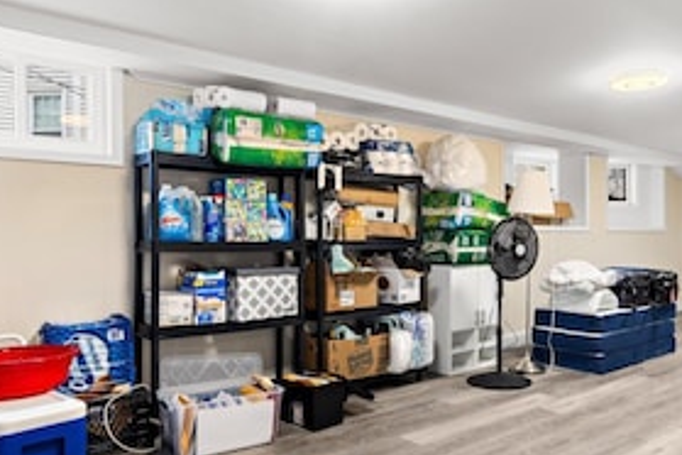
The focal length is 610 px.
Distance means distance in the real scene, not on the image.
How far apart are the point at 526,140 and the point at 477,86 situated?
1.99m

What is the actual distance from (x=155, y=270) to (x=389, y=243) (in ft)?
5.83

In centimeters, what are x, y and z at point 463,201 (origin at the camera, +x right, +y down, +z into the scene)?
(104, -21, 497)

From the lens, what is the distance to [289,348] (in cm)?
439

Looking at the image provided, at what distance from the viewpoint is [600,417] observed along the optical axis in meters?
3.51

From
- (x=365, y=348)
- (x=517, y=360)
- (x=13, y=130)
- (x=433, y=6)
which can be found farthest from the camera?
(x=517, y=360)

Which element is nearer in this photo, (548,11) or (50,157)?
(548,11)

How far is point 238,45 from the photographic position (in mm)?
3490

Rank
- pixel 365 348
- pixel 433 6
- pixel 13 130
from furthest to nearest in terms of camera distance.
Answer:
pixel 365 348 → pixel 13 130 → pixel 433 6

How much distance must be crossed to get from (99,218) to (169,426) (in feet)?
4.15

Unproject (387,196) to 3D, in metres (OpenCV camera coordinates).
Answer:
(0.38, -0.23, 4.60)

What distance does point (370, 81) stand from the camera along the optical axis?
163 inches

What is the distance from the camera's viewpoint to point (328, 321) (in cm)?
417

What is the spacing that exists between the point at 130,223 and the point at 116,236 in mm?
109

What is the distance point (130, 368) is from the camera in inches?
140

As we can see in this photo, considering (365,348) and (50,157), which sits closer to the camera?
(50,157)

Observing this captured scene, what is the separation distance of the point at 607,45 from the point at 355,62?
1462 millimetres

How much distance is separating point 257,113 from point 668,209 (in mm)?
6525

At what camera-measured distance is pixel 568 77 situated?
3910 mm

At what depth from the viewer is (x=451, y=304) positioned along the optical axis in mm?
4718

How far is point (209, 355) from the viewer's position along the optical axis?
3998 millimetres

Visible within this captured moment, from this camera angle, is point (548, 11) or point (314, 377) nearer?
point (548, 11)

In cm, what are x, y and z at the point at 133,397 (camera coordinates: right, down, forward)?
(-106, 90, 337)
